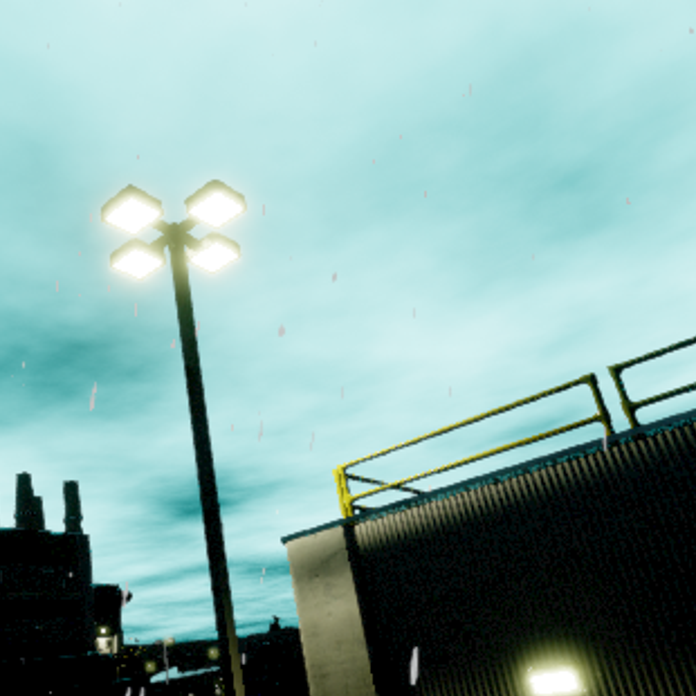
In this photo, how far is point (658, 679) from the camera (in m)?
7.07

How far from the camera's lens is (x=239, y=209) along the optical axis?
10940mm

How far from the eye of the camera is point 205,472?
9.44 metres

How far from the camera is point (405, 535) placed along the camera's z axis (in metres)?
8.78

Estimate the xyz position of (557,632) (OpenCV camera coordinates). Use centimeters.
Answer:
(206, 295, 762)

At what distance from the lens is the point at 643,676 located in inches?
281

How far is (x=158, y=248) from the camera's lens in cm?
1135

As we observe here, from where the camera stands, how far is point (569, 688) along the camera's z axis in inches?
286

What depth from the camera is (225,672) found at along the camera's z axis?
842 cm

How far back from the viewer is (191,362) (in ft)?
33.2

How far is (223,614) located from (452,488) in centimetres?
324

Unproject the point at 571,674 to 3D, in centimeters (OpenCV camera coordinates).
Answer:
(211, 325, 729)

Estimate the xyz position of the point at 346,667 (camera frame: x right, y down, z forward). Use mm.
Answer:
(-90, 3867, 8472)
